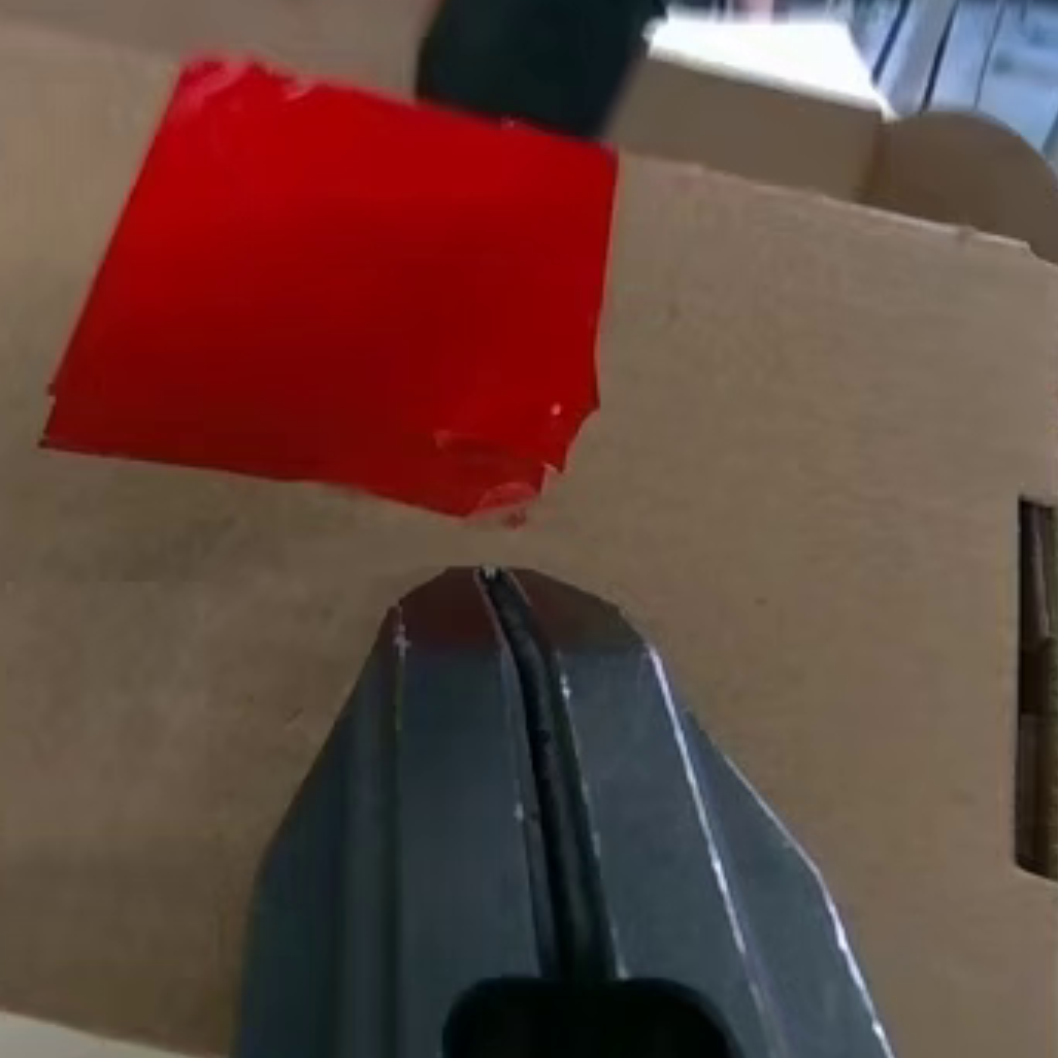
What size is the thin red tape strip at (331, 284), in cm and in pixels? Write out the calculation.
Real size: about 4.6 cm
Edges: (110, 248), (595, 328)
Size in the image = sqrt((595 - 110)^2 + (328 - 248)^2) = 492 px
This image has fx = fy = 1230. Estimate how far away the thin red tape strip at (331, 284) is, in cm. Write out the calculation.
Distance from the camera = focal length * real size / size in the image = 1230 * 4.6 / 492 = 11.5 cm
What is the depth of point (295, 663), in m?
0.10
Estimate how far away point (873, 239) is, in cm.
12.3
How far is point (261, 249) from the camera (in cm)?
11.6
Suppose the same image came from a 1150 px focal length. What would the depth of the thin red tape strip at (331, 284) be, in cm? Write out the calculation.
Distance from the camera = focal length * real size / size in the image = 1150 * 4.6 / 492 = 10.8 cm
